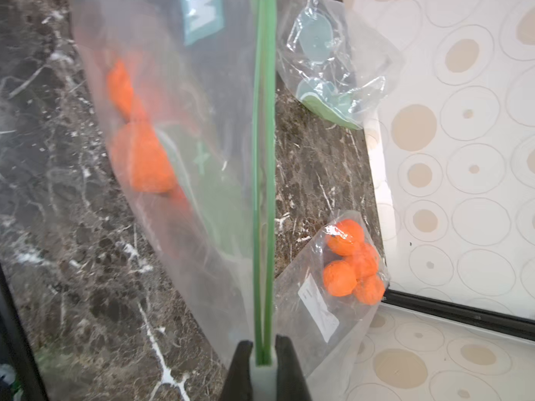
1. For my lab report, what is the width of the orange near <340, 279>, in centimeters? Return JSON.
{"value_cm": 6.4}
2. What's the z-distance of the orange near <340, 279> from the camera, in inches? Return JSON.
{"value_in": 19.6}
